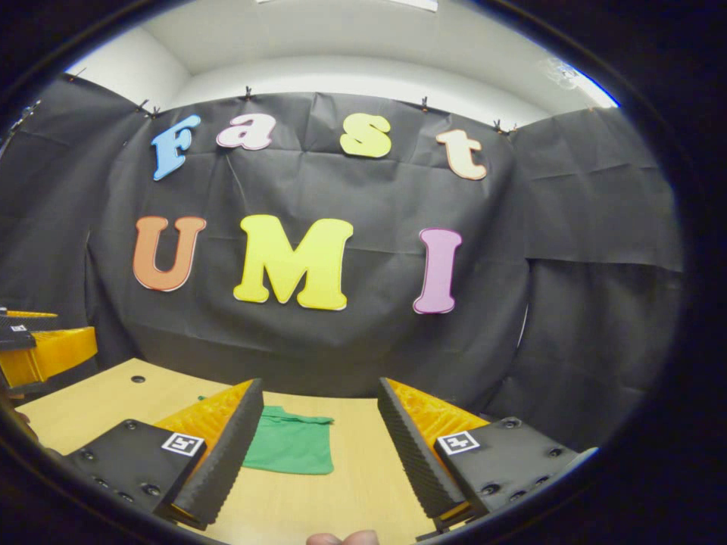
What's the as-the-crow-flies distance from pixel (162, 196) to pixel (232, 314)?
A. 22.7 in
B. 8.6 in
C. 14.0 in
A

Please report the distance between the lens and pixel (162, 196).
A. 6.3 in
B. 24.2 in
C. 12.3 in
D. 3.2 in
B

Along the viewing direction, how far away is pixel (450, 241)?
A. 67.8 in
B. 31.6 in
B

